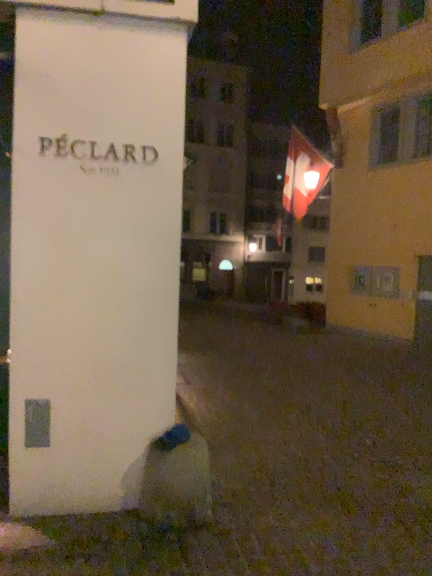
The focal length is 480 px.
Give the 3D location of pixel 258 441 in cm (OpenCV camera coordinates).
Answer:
(38, 140, 426)

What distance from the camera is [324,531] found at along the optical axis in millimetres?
2951

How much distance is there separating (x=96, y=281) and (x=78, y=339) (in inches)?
14.8

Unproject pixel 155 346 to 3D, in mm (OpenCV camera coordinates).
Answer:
(-376, 407, 3039)

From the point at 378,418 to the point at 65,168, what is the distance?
12.6 ft

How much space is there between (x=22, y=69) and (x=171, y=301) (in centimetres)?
161

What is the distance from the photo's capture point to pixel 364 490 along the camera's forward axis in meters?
3.55

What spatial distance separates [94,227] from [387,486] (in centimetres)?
284

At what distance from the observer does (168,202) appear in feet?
9.80

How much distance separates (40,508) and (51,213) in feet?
5.97

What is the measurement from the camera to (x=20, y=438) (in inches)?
116

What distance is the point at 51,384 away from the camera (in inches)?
117

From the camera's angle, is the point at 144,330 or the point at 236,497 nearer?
the point at 144,330

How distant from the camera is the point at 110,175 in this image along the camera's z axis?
2945 mm

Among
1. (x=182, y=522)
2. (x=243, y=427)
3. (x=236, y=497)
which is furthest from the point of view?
(x=243, y=427)

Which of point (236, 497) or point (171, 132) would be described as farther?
point (236, 497)

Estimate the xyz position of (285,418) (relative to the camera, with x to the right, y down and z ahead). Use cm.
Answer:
(70, 135, 479)

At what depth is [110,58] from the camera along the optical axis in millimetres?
2900

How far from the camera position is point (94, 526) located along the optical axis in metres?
2.89

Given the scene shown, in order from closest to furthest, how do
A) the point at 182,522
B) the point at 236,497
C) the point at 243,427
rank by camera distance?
the point at 182,522, the point at 236,497, the point at 243,427

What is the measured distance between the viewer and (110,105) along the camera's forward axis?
2920mm

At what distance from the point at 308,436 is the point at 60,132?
10.8ft
